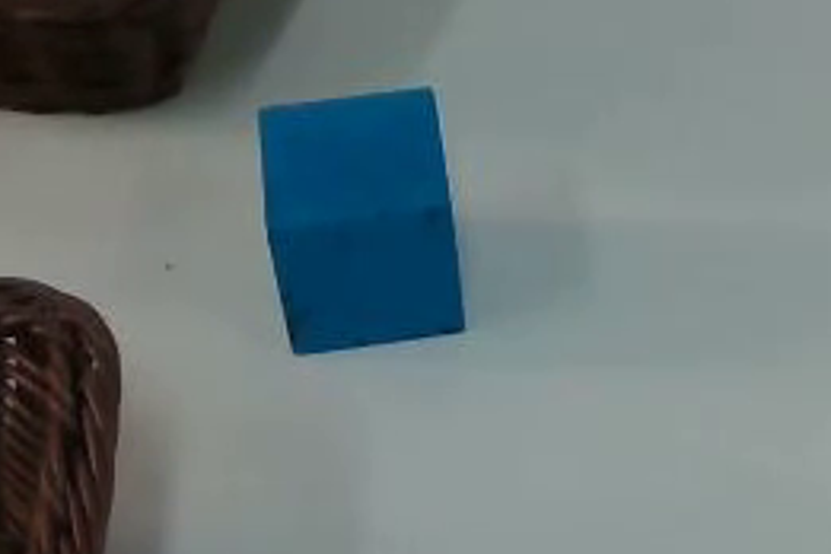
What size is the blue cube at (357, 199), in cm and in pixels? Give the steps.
True size ≈ 6.7 cm
Endpoints: (343, 99), (378, 345)
Apparent size = sqrt((378 - 343)^2 + (345 - 99)^2) = 248 px
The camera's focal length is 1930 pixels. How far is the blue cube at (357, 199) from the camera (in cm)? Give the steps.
Depth = focal length * true size / apparent size = 1930 * 6.7 / 248 = 52.1 cm
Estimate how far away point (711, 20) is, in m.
0.62
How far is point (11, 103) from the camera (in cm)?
60.4
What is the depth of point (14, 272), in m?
0.56
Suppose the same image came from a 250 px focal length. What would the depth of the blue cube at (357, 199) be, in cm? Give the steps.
Depth = focal length * true size / apparent size = 250 * 6.7 / 248 = 6.8 cm
